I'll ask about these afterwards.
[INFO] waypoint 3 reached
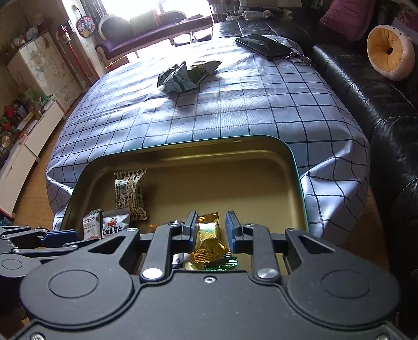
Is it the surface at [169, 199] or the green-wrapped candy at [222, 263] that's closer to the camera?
the green-wrapped candy at [222, 263]
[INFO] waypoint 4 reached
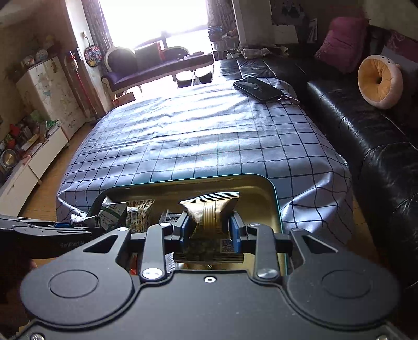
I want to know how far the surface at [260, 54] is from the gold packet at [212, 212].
around 2.037 m
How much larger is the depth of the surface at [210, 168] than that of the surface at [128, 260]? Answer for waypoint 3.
around 0.183 m
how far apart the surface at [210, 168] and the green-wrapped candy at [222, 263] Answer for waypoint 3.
around 0.123 m
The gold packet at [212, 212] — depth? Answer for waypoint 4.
around 0.127 m
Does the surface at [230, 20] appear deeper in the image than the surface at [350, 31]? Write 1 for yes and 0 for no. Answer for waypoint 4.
1
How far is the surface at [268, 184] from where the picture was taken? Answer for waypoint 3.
around 0.217 m
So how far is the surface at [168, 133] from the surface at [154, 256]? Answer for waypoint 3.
around 0.256 m
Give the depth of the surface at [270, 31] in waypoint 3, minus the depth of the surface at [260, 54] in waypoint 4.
-0.519 m
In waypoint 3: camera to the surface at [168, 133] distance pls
around 0.300 m
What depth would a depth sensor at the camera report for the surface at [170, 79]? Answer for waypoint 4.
around 2.960 m
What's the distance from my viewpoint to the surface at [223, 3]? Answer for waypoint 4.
around 1.922 m
